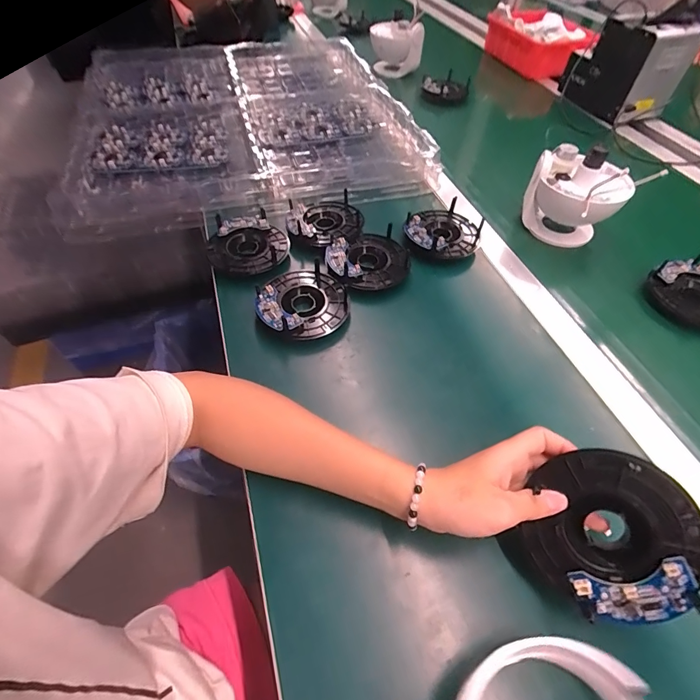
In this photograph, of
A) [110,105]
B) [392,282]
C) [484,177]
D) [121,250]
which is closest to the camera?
[392,282]

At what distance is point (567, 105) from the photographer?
81.0cm

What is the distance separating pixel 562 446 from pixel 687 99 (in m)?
1.558

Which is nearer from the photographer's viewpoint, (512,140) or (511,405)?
(511,405)

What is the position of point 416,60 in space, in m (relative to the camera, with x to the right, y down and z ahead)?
(0.162, -0.700, 0.928)

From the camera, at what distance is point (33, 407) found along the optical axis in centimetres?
21.0

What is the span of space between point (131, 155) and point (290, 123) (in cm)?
25.7

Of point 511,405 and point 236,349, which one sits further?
point 236,349

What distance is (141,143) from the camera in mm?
600

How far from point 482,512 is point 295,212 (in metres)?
0.418

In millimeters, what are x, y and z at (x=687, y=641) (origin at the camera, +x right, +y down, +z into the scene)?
(237, 205, 269)

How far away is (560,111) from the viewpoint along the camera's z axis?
83.0cm

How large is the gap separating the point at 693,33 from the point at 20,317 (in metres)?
1.582

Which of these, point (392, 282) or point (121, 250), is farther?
point (121, 250)

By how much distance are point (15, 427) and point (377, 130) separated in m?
0.661

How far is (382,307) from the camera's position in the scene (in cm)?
44.6

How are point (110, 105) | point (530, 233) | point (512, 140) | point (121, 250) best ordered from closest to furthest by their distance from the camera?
point (530, 233), point (110, 105), point (121, 250), point (512, 140)

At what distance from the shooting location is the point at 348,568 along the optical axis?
0.284 m

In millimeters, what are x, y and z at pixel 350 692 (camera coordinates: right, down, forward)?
(1, 218, 244)

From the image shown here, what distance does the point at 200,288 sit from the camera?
1.005 m

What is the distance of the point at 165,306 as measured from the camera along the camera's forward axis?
1.043 m

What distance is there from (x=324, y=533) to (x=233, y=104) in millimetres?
725

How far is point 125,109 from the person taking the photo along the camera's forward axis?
66.8 centimetres
